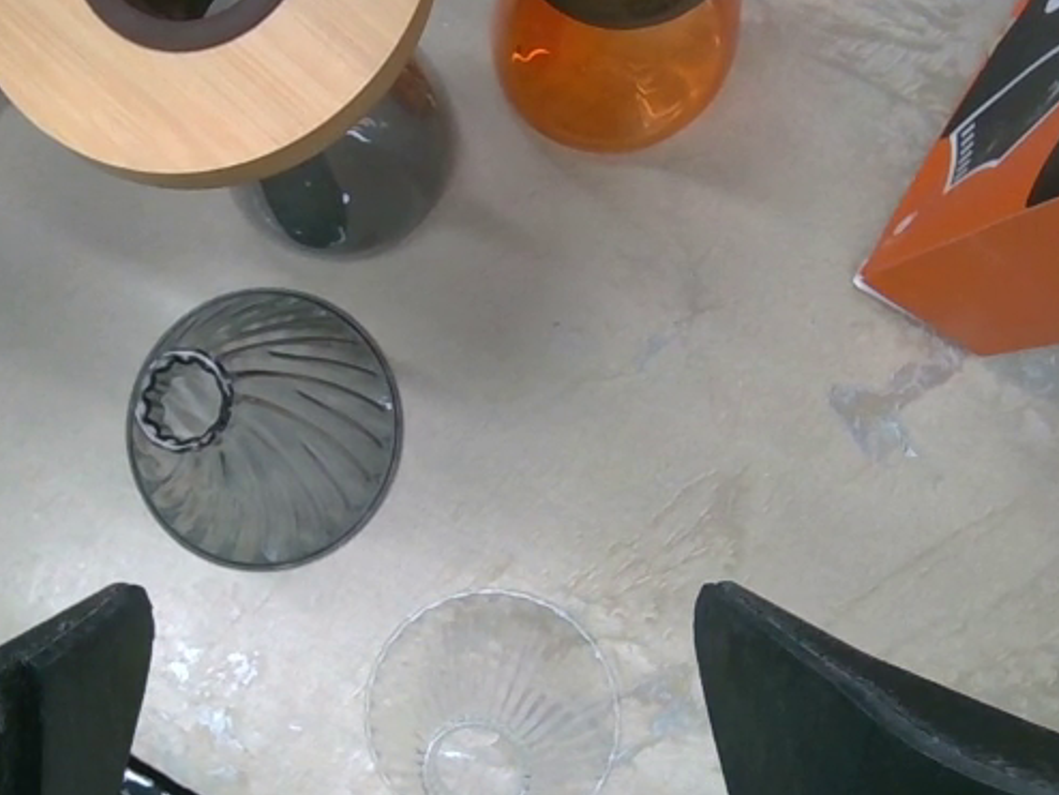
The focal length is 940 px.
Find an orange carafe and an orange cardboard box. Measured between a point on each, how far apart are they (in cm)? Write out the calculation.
Orange carafe: at (612, 41), depth ≈ 28.1 cm
Orange cardboard box: at (1023, 264), depth ≈ 26.0 cm
Difference in the image plane ≈ 13.4 cm
Depth difference = 28.1 - 26.0 = 2.1 cm
Straight-line distance = √(difference in the image plane² + depth difference²) = √(13.4² + 2.1²) = 13.6 cm
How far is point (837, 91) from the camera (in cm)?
34.0
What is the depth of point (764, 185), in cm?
34.2
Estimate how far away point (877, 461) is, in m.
0.34
